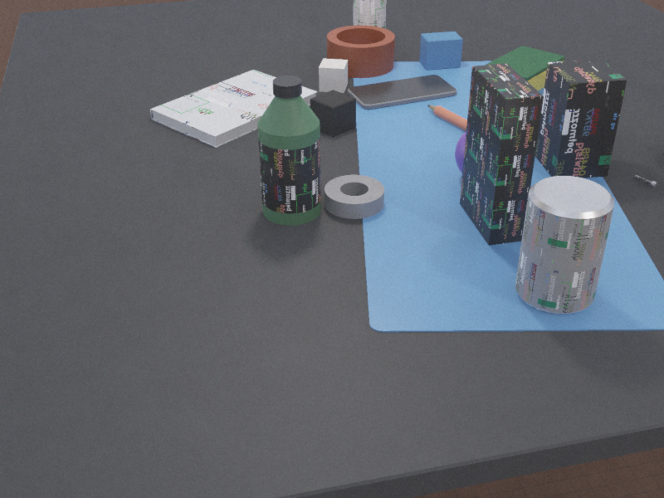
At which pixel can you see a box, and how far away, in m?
(579, 118), 0.930 m

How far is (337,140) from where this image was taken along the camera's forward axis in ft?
3.511

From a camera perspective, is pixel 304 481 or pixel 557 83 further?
pixel 557 83

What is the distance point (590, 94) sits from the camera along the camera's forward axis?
916mm

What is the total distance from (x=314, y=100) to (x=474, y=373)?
50.7 centimetres

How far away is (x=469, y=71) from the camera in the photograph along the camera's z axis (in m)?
1.268

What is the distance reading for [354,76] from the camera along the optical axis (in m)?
1.248

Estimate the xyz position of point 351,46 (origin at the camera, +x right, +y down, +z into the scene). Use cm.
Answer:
(2.9, -30.5, 122.8)

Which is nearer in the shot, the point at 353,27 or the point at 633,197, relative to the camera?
the point at 633,197

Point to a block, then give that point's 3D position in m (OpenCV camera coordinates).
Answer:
(441, 51), at (0.168, -0.305, 1.260)

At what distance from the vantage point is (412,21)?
148.2 cm

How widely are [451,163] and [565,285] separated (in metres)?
0.315

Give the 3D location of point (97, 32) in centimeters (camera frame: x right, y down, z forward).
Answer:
(-41.3, -38.1, 143.8)

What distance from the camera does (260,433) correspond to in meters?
0.636

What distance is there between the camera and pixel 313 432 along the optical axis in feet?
2.090

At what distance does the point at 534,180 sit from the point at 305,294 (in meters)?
0.347

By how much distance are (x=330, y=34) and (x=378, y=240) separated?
524mm

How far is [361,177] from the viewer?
942 millimetres

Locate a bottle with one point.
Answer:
(290,156)
